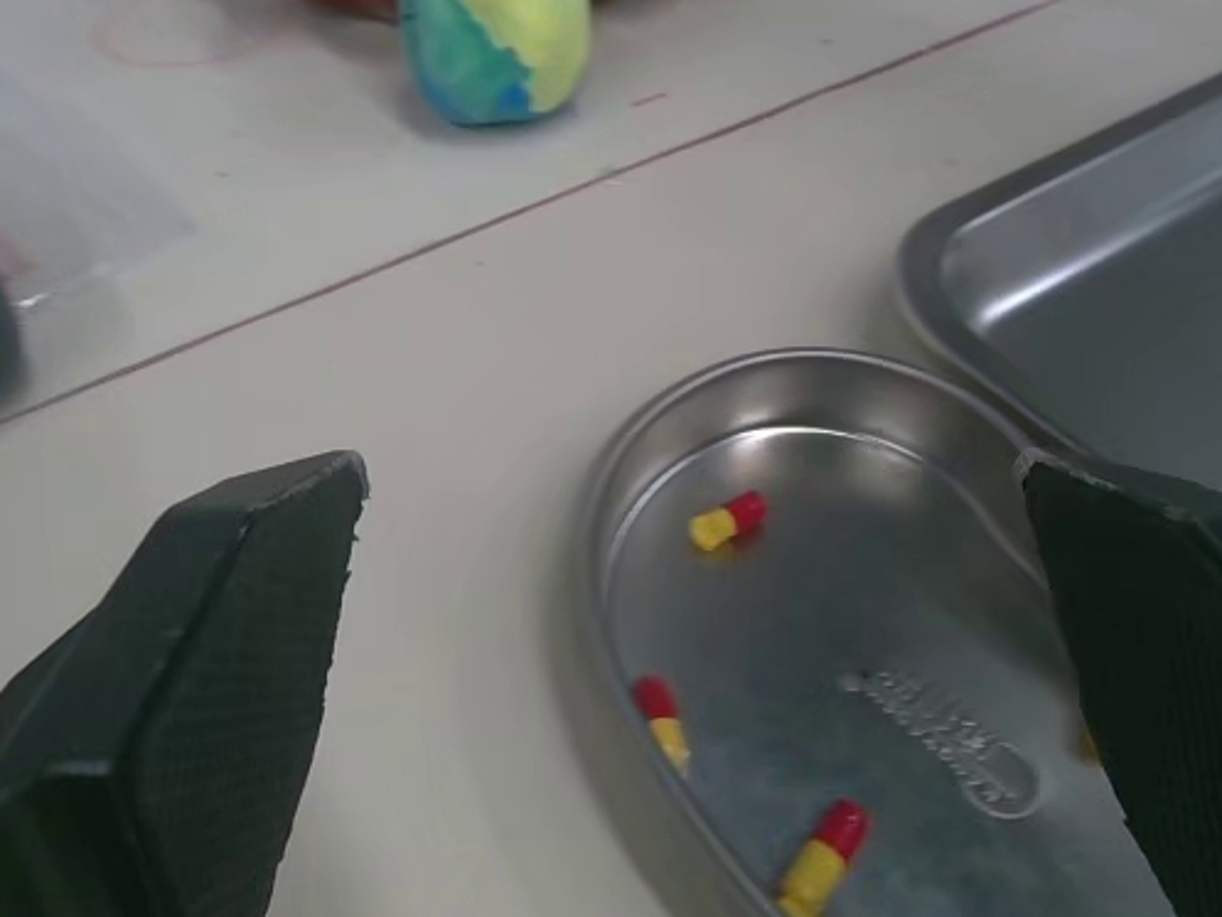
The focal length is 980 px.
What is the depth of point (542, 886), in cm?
16.2
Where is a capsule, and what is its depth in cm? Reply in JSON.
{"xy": [731, 522], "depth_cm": 21.6}
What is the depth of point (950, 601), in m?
0.21
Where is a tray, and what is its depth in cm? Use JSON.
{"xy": [1129, 288], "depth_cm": 28.1}
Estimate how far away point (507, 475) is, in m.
0.23
